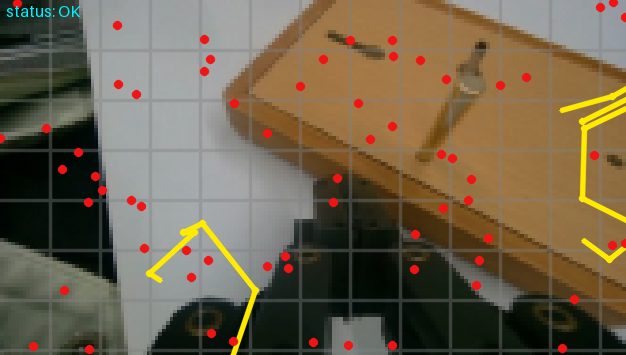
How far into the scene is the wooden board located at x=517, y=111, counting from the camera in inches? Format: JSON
{"result_in": 5.3}
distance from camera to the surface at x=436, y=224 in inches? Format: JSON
{"result_in": 4.6}
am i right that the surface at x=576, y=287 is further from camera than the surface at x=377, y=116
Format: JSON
{"result": false}
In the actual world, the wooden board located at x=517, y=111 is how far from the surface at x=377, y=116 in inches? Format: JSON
{"result_in": 2.4}
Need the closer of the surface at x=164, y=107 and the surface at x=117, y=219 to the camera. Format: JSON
{"result": "surface at x=117, y=219"}
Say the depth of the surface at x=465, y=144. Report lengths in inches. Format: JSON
{"result_in": 5.0}
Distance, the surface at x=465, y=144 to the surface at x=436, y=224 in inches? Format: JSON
{"result_in": 1.4}
